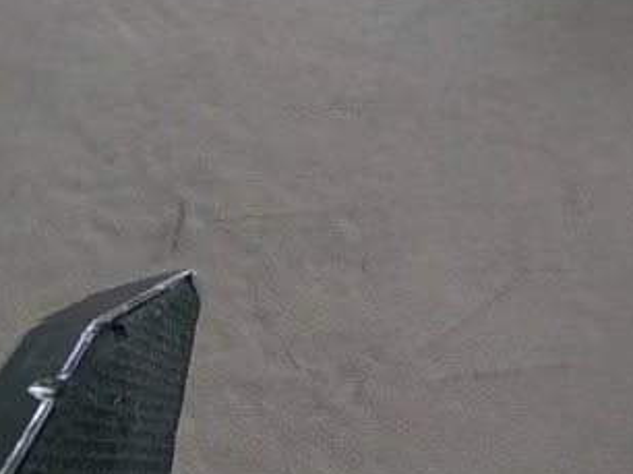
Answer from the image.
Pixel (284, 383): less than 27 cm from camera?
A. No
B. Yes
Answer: B
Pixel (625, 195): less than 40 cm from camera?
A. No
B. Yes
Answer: B
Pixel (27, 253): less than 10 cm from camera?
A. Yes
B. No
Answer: B
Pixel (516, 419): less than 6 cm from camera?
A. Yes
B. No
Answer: B
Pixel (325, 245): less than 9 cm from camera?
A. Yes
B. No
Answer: B
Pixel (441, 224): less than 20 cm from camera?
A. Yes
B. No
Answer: A
